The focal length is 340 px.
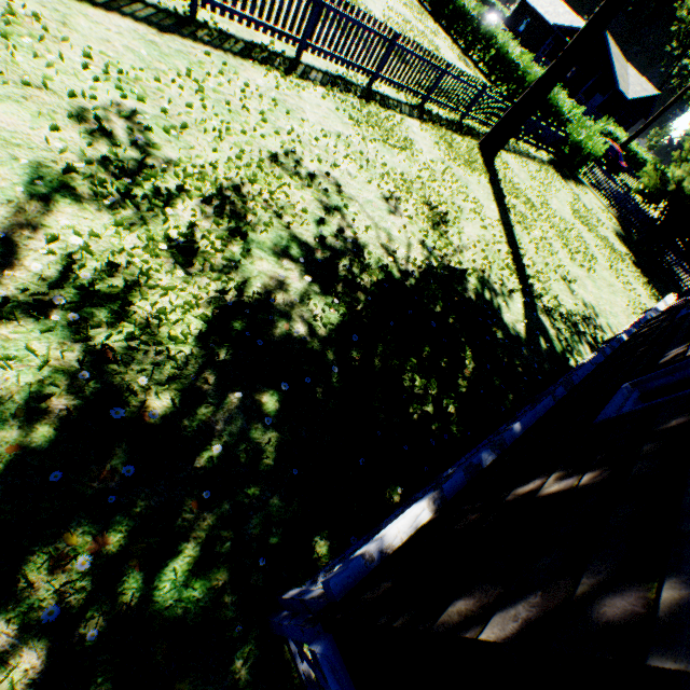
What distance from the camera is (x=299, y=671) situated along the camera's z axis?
2.51 metres

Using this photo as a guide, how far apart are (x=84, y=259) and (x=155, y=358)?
121 centimetres

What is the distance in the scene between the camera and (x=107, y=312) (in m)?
3.16

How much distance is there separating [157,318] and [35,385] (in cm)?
106

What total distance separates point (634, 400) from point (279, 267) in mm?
3972

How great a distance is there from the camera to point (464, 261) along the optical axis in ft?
24.3

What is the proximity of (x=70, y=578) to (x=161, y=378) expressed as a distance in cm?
149

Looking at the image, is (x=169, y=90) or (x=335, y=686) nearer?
(x=335, y=686)

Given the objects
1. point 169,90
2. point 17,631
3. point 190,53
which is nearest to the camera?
point 17,631

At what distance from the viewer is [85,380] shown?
275 cm

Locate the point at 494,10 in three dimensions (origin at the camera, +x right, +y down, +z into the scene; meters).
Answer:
(24.64, -55.25, 56.94)

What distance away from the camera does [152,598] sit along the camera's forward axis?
92.7 inches

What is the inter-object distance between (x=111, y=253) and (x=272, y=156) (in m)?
3.33

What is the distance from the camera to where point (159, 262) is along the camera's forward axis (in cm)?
361

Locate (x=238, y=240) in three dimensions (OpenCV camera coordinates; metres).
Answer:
(-1.35, -1.32, 4.39)

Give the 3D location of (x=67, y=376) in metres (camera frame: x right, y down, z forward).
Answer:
(-2.21, 0.25, 2.75)

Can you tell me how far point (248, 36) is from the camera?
25.1ft

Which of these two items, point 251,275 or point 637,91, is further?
point 637,91

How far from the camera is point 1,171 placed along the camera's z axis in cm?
332

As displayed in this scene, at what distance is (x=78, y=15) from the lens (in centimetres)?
506

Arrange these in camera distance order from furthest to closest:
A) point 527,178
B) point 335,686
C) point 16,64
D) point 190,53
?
point 527,178
point 190,53
point 16,64
point 335,686

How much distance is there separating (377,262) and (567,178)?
19619mm

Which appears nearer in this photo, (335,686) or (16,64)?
(335,686)
